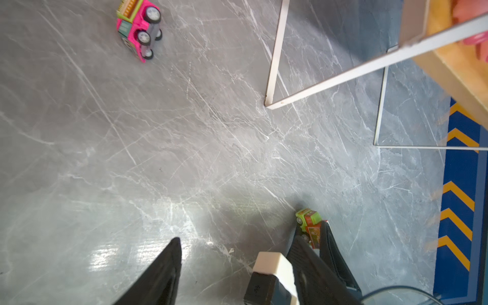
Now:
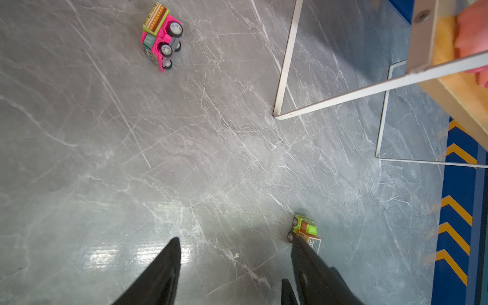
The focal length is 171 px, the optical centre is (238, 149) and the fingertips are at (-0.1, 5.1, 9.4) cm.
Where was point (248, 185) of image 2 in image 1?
[240, 178]
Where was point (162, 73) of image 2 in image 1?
[143, 63]
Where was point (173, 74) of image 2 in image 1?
[155, 65]
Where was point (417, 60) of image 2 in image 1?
[411, 31]
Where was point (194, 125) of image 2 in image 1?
[180, 118]
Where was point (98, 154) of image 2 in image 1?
[78, 151]
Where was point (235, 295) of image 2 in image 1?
[231, 290]
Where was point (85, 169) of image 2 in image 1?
[64, 168]
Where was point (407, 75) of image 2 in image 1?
[400, 49]
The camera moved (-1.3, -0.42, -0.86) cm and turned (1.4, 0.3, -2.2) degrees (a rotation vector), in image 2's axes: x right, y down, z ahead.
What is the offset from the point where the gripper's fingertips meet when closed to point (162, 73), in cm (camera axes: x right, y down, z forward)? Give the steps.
Same point in image 1: (143, 63)
Lens distortion: small
Without the rotation = (143, 63) rotated by (-1.4, -0.3, 2.2) degrees = (146, 64)
Disparity in x = 146 - 162 = -16 px
Pixels from centre = 146 - 238 = -92 px
Depth = (focal length × move right - pixels from centre × move ahead) / disparity = (171 × (-1.3) - (-92) × (-0.86)) / (-16) = (-222.3 - 79.12) / (-16) = -301.42 / (-16) = 18.8 cm
Right of the camera ≈ -8.3 cm
Down from the camera ≈ -7.8 cm
Offset = (right, down, depth) - fingertips = (-8.3, -7.8, 18.8) - (-0.1, 5.1, 9.4) = (-8.2, -12.9, 9.4) cm
Between the fingers? no
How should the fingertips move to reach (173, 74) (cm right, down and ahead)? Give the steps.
Same point in image 1: (155, 65)
Lens distortion: small
Without the rotation = (155, 65) rotated by (-1.4, -0.3, 2.2) degrees = (158, 67)
Disparity in x = 158 - 173 = -15 px
Pixels from centre = 158 - 238 = -80 px
Depth = (focal length × move right - pixels from centre × move ahead) / disparity = (171 × (-1.3) - (-80) × (-0.86)) / (-15) = (-222.3 - 68.8) / (-15) = -291.1 / (-15) = 19.4 cm
Right of the camera ≈ -7.3 cm
Down from the camera ≈ -7.9 cm
Offset = (right, down, depth) - fingertips = (-7.3, -7.9, 19.4) - (-0.1, 5.1, 9.4) = (-7.2, -13.0, 10.0) cm
Between the fingers? no
